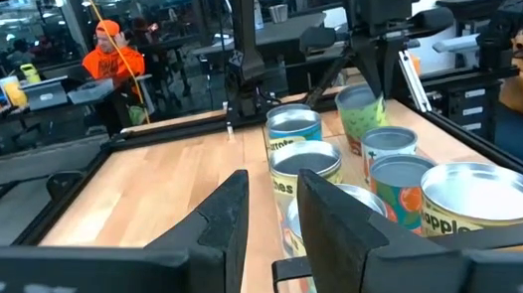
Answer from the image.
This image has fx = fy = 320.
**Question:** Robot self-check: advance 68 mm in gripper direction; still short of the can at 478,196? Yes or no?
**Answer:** Yes.

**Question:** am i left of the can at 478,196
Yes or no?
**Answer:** Yes.

